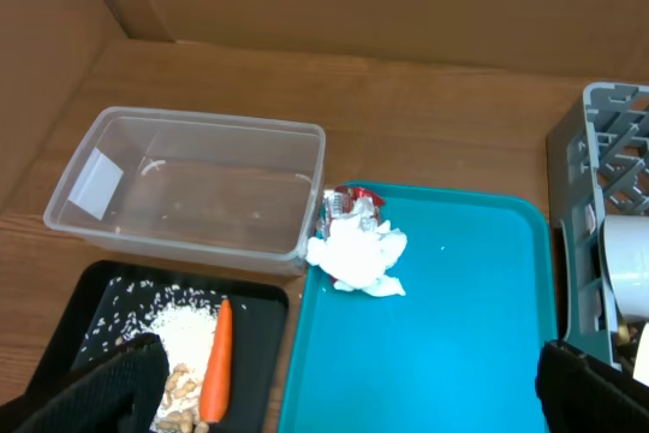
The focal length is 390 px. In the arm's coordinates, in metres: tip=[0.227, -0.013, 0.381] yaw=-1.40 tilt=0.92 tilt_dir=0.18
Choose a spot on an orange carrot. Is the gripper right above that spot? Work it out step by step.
Orange carrot: at (214, 397)
Spot straight below the gripper: (356, 401)
Gap right in the picture ≈ -0.159 m
Gap up in the picture ≈ 0.002 m
Picture right, in the arm's axes = (cos(yaw), sin(yaw)) = (cos(-1.40), sin(-1.40)) = (0.170, -0.985)
Picture up, in the arm's axes = (-sin(yaw), cos(yaw)) = (0.985, 0.170)
Move = gap right × picture right + gap up × picture up = -0.159 × (0.170, -0.985) + 0.002 × (0.985, 0.170) = (-0.025, 0.157) m
Target = tip + move = (0.227, -0.013) + (-0.025, 0.157) = (0.202, 0.144) m
Distance to move = √((-0.025)² + 0.157²) = 0.159 m
Lined up (within 0.02 m)? 0.159 ≥ 0.02, so no
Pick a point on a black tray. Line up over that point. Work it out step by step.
Black tray: at (257, 319)
Spot straight below the gripper: (356, 401)
Gap right in the picture ≈ -0.123 m
Gap up in the picture ≈ 0.092 m
Picture right, in the arm's axes = (cos(yaw), sin(yaw)) = (cos(-1.40), sin(-1.40)) = (0.170, -0.985)
Picture up, in the arm's axes = (-sin(yaw), cos(yaw)) = (0.985, 0.170)
Move = gap right × picture right + gap up × picture up = -0.123 × (0.170, -0.985) + 0.092 × (0.985, 0.170) = (0.070, 0.137) m
Target = tip + move = (0.227, -0.013) + (0.070, 0.137) = (0.297, 0.124) m
Distance to move = √(0.070² + 0.137²) = 0.154 m
Lined up before moving (within 0.02 m)? 0.154 ≥ 0.02, so no
